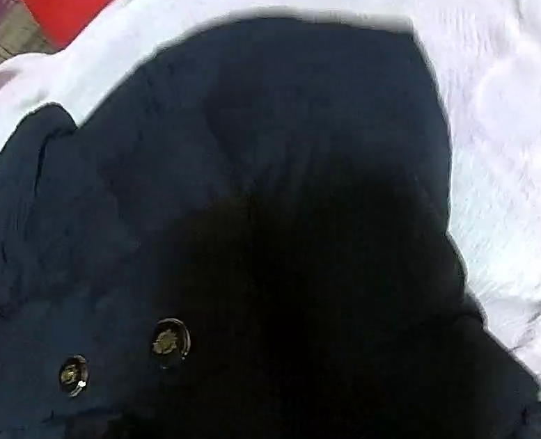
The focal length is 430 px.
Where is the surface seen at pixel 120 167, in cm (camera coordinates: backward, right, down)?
(-18.7, -6.7, -2.6)

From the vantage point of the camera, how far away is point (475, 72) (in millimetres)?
147

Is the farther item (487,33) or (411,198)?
(487,33)

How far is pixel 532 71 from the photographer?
134 millimetres

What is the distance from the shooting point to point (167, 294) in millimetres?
139

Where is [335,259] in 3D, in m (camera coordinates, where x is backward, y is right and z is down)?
(-0.115, 0.018, 0.010)

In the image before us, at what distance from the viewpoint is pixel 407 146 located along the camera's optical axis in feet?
0.42

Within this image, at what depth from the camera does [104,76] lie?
0.33 m

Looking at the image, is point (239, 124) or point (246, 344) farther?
point (239, 124)

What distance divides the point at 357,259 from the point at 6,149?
0.26 metres

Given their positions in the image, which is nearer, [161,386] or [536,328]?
[536,328]

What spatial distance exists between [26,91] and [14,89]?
21 millimetres

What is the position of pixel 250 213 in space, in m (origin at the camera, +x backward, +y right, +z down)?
(-0.138, -0.006, -0.002)

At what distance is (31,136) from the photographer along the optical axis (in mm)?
257

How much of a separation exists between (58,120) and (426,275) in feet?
0.87

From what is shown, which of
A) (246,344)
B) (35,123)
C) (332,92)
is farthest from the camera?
(35,123)

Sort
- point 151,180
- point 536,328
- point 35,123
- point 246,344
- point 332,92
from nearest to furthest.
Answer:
point 536,328
point 246,344
point 332,92
point 151,180
point 35,123

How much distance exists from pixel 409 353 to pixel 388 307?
1.3cm

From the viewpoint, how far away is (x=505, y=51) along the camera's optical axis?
0.14m

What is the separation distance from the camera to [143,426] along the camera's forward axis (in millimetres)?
119

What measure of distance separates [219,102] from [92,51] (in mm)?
312

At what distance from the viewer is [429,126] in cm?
13.2

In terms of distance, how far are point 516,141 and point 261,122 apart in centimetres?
8.8
